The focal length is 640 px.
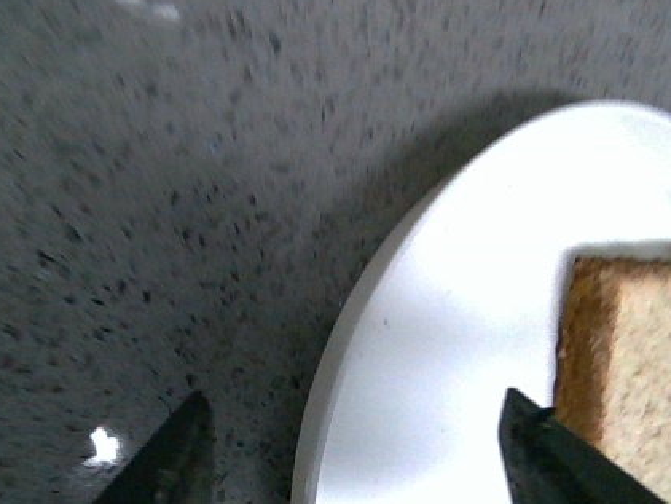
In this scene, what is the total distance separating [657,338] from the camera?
0.169m

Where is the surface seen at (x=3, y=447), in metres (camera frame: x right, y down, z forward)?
(-0.057, 0.034, 0.104)

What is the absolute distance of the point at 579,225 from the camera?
18.4cm

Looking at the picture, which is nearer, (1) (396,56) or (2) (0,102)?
(2) (0,102)

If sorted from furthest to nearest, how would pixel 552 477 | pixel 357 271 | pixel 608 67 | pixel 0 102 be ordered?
pixel 608 67 → pixel 357 271 → pixel 0 102 → pixel 552 477

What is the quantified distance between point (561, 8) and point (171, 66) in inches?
4.79

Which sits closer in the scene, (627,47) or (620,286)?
(620,286)

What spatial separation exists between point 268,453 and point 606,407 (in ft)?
0.279

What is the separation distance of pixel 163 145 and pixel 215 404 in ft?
0.172

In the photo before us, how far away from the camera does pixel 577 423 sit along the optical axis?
0.165m

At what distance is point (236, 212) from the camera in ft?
0.431

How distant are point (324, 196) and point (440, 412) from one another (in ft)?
0.192

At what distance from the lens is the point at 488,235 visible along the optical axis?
164mm

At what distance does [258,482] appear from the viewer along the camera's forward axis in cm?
13.1

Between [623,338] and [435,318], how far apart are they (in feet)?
0.163

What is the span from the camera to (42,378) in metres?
0.108

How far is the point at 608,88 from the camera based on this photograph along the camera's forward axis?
0.658ft

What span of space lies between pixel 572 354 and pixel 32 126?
0.140 m

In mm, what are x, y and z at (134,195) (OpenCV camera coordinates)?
(-38, -11, 120)

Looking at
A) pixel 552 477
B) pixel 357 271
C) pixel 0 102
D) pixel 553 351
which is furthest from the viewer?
pixel 553 351

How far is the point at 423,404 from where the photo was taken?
150 millimetres

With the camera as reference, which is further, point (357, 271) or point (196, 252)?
point (357, 271)

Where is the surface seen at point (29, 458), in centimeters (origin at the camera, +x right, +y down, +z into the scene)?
(-5.4, 3.6, 10.6)
